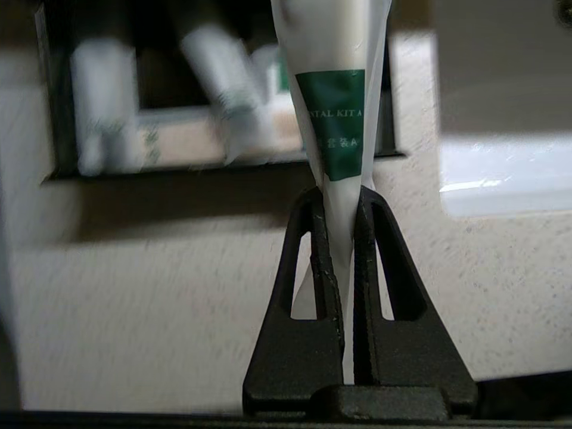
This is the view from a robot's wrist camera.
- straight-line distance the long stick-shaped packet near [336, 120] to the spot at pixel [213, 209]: 19 cm
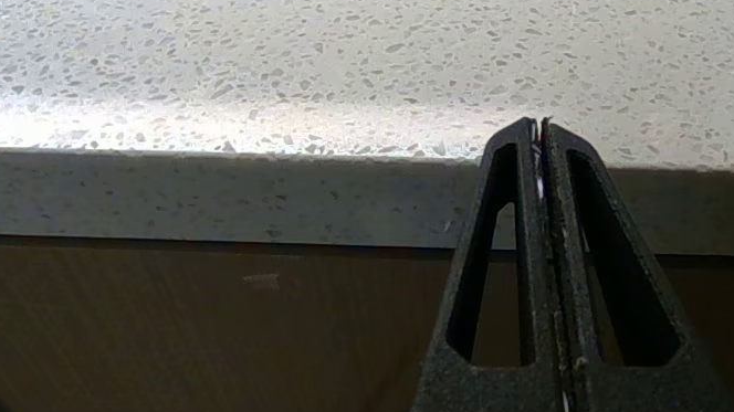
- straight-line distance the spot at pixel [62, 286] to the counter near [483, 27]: 18 cm
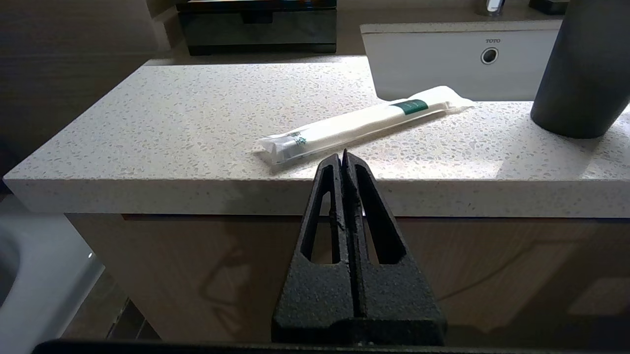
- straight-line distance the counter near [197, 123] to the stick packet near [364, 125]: 16 cm
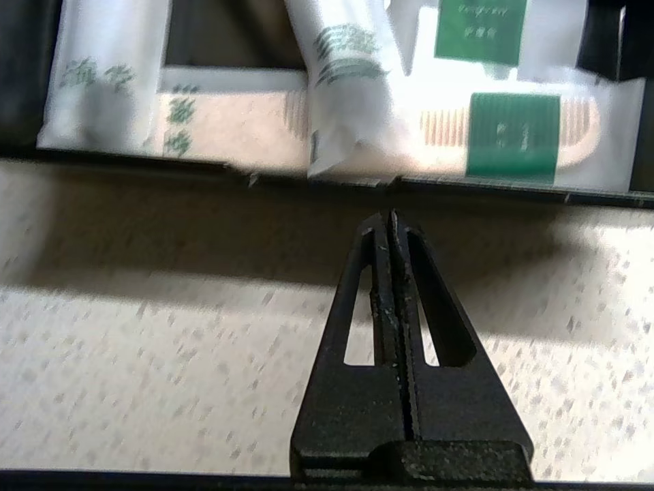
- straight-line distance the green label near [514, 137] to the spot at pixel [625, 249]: 7 cm
